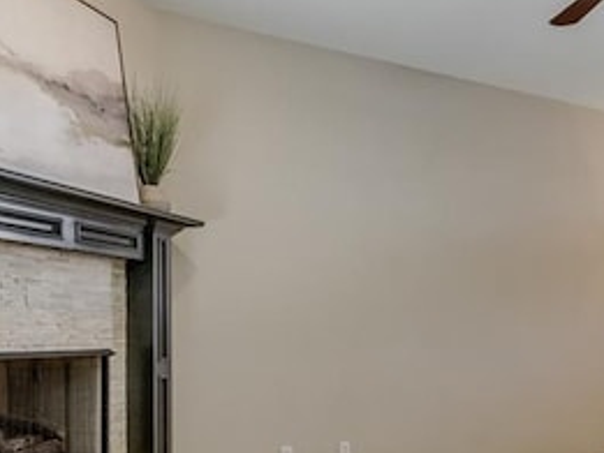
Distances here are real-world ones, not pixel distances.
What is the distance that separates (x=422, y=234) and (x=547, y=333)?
1501 mm

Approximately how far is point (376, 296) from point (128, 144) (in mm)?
1972

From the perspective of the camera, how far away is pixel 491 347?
5.83 metres

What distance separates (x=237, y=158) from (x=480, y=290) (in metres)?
2.16

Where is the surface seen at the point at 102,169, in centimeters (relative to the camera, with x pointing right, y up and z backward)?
(-101, 27, -424)

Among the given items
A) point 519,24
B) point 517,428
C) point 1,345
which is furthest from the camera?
point 517,428

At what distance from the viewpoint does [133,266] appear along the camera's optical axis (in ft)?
14.8

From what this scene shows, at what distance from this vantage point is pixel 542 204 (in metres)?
6.27

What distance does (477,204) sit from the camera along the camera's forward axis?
5937 mm

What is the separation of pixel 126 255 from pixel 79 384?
0.75 m

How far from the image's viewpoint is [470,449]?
561 cm

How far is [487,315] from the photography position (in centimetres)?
585

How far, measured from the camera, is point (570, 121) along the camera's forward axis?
21.4ft

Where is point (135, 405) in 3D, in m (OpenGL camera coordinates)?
(-0.93, -1.02, -4.33)

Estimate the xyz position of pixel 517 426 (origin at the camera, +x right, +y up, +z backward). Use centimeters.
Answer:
(176, -163, -586)

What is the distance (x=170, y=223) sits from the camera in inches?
176

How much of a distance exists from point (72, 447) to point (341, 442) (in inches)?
71.4

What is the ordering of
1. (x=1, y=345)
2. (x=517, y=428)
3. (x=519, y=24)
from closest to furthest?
(x=1, y=345) → (x=519, y=24) → (x=517, y=428)

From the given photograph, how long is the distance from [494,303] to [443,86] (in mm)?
1719

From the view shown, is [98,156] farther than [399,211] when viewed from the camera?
No

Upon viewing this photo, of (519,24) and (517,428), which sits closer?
(519,24)

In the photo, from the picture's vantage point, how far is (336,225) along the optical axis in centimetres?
534

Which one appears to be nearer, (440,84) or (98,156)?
(98,156)
